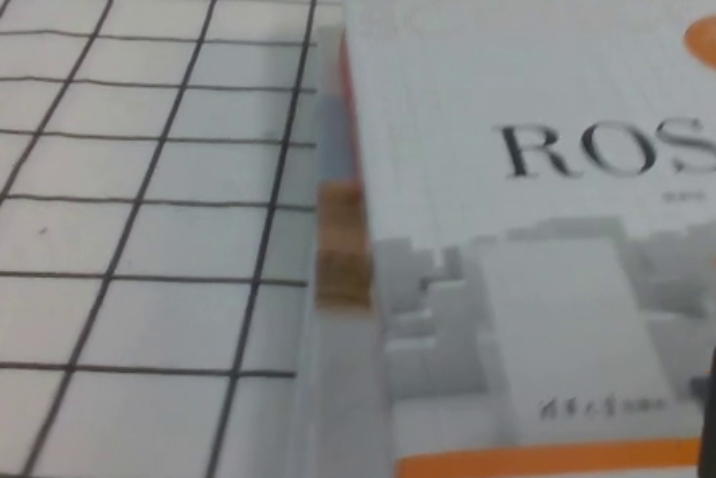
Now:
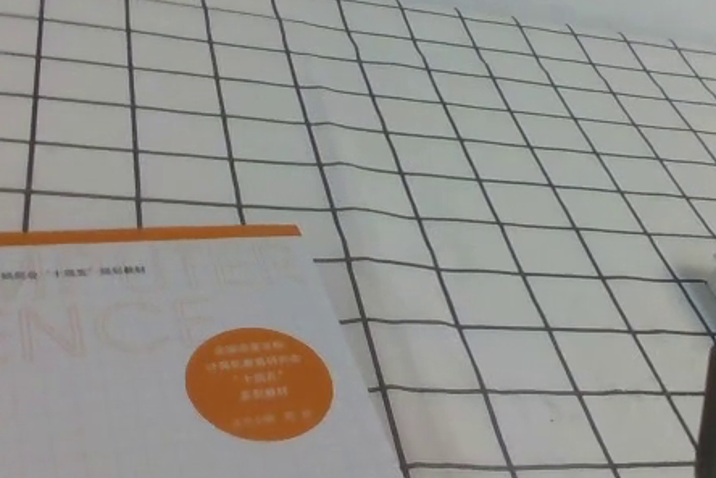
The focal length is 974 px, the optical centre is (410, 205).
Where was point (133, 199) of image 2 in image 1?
out of view
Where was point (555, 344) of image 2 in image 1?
out of view
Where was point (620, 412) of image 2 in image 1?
out of view
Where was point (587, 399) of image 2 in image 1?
out of view
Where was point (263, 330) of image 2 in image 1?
out of view
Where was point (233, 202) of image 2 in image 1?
out of view
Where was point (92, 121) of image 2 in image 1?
out of view
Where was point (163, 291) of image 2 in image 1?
out of view
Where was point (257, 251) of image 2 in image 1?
out of view
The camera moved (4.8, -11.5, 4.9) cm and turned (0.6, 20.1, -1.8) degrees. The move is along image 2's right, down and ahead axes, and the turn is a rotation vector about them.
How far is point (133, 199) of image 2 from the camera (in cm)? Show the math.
In image 1: out of view, so can't triangulate
Estimated depth ~ 47.3 cm
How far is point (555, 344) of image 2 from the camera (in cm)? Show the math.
In image 1: out of view, so can't triangulate
Estimated depth ~ 47.1 cm
